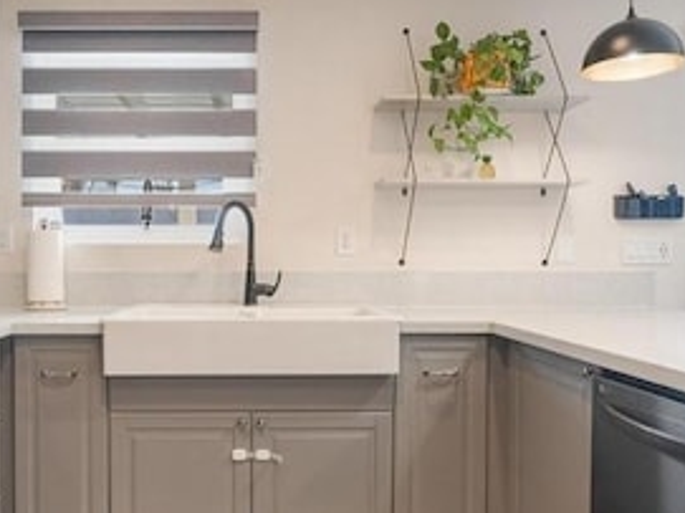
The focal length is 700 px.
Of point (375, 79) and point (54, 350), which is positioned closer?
point (54, 350)

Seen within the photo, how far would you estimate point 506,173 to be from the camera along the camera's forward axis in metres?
2.97

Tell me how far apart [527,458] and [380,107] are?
145cm

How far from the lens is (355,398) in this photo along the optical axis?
2.21m

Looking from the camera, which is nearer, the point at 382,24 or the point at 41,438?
the point at 41,438

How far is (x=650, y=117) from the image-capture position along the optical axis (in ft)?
10.0

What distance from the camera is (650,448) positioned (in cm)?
147

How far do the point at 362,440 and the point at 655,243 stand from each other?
159 cm

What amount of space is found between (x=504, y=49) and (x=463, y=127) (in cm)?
32

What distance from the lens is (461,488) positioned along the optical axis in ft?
7.46

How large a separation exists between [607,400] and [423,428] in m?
0.73

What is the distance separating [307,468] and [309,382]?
0.89 feet

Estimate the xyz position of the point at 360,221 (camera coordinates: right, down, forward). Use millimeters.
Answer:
(56, -140, 2866)

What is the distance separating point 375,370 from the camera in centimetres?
216

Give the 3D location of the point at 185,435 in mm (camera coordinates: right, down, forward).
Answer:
(-497, 564, 2123)

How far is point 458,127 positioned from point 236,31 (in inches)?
37.7

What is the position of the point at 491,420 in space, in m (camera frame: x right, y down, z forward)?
(0.46, 0.53, 2.29)

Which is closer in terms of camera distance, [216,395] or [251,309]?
[216,395]

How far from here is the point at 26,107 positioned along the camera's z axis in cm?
267

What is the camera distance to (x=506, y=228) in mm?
2972

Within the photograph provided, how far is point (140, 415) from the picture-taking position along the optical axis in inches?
83.1
